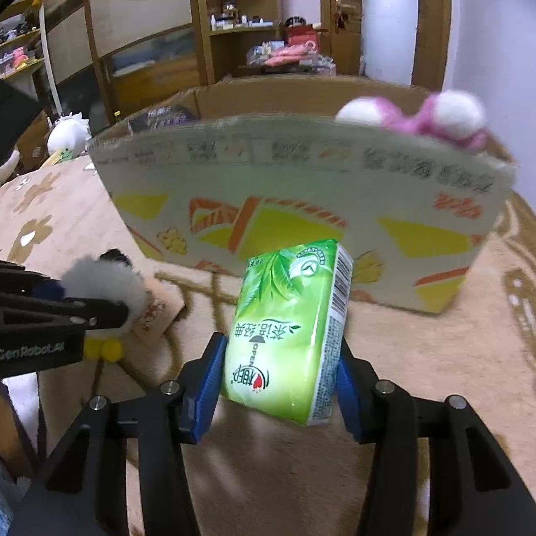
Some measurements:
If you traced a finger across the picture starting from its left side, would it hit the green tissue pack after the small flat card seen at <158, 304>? Yes.
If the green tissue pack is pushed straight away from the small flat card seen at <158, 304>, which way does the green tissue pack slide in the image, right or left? Right.
